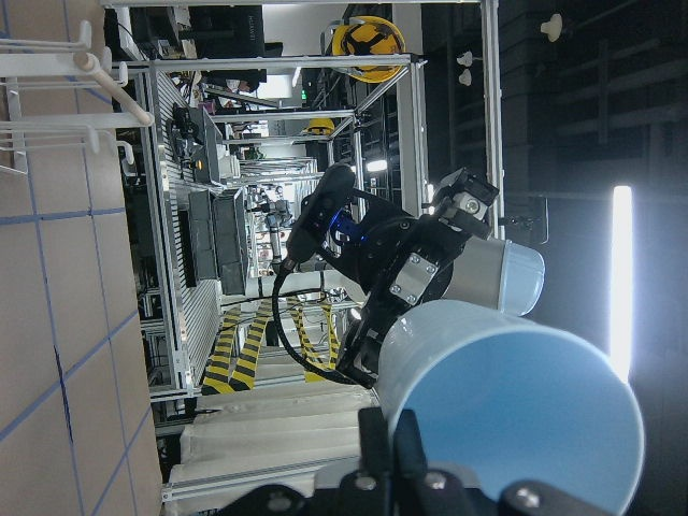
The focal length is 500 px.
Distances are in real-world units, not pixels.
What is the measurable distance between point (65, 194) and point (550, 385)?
2.791ft

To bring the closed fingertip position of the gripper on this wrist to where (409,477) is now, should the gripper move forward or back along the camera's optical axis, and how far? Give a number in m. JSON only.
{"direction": "back", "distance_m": 0.042}

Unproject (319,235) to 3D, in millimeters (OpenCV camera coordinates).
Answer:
(-22, -16, 382)

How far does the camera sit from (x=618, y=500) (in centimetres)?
16.1

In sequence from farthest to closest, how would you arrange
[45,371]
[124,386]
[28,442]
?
[124,386], [45,371], [28,442]

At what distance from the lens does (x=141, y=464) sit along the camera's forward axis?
112.1 centimetres

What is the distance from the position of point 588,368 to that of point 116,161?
117.8 cm

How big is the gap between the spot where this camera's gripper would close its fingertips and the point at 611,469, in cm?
7.8

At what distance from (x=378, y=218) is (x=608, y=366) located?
22.6cm

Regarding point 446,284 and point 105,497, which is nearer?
point 446,284

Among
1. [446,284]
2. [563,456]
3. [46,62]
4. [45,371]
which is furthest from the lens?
[45,371]

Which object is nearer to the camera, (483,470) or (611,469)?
(611,469)

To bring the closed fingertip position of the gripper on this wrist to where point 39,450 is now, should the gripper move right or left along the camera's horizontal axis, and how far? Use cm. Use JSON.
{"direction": "left", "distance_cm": 42.1}

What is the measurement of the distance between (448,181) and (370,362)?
12.6cm

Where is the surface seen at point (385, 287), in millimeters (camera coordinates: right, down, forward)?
(24, 20, 321)

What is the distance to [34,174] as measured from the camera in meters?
0.710

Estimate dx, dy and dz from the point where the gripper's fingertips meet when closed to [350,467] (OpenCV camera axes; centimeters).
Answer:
(-1.1, -0.7, -3.8)

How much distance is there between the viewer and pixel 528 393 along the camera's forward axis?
0.196m

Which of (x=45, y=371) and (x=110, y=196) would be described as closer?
(x=45, y=371)

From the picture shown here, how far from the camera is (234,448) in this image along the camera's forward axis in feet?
6.644

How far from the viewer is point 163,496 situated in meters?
1.224

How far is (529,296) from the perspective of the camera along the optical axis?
0.489m

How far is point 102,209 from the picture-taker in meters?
1.006

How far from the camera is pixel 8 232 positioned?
2.058 feet

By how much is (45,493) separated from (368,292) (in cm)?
59.5

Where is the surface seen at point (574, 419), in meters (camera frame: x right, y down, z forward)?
(0.082, 0.059, 0.180)

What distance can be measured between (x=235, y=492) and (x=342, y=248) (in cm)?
109.9
